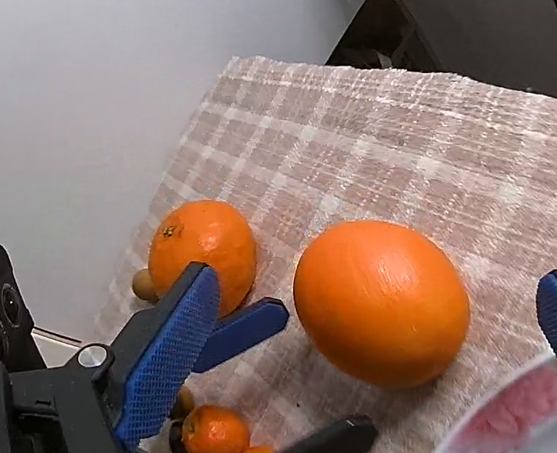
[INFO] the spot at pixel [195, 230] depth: 245 millimeters.
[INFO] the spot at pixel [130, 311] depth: 350 millimeters.
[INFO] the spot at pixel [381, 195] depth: 226 millimeters.
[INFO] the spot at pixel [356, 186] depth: 240 millimeters.
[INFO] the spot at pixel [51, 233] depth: 374 millimeters.
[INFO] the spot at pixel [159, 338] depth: 90 millimeters.
